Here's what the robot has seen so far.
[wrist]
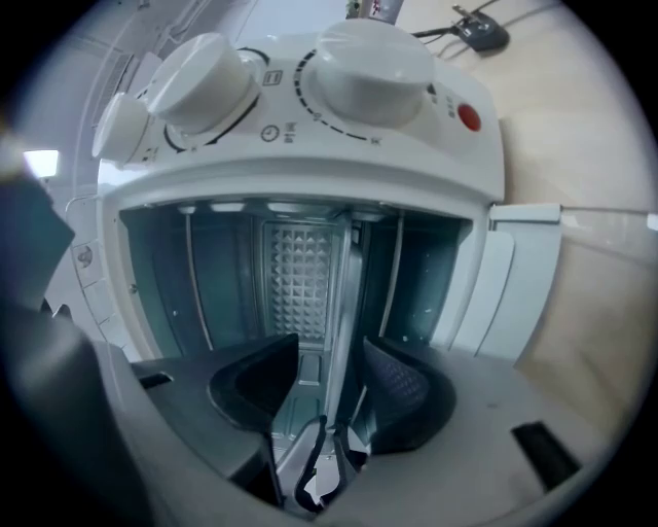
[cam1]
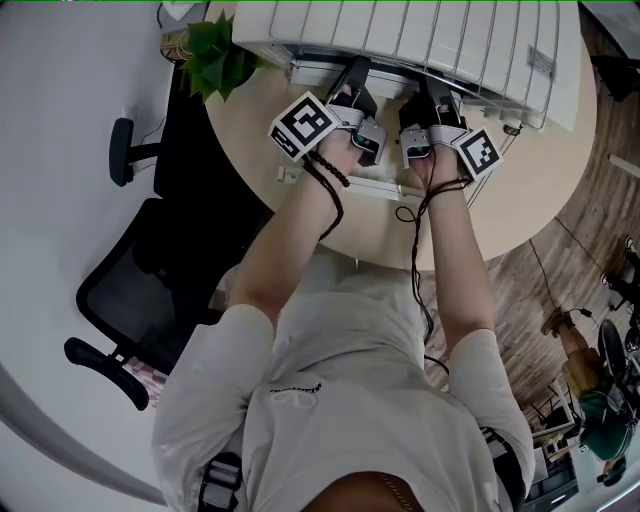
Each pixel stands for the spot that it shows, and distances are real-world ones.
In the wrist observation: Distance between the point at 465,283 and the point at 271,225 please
~300 millimetres
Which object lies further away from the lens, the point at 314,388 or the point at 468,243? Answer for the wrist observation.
the point at 314,388
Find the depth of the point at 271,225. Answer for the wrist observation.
~290 millimetres
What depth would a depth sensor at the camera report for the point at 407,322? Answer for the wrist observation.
~121 millimetres
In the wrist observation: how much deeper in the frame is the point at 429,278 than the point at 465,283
~33 millimetres
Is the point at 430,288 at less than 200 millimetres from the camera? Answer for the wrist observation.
yes
